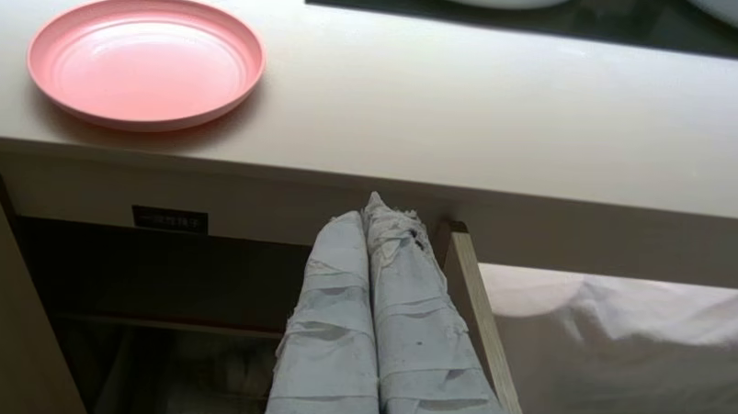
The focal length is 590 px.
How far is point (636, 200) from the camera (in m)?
0.483
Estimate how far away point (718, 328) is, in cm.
79.3
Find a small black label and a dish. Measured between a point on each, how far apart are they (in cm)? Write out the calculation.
Small black label: at (170, 219), depth ~ 52.4 cm
Dish: at (146, 61), depth ~ 51.9 cm
Gap in the image plane ~ 14.2 cm
Depth gap = 52.4 - 51.9 = 0.5 cm
Distance = sqrt(gap in the image plane**2 + depth gap**2) = sqrt(14.2**2 + 0.5**2) = 14.2 cm
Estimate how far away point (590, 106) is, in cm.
56.4
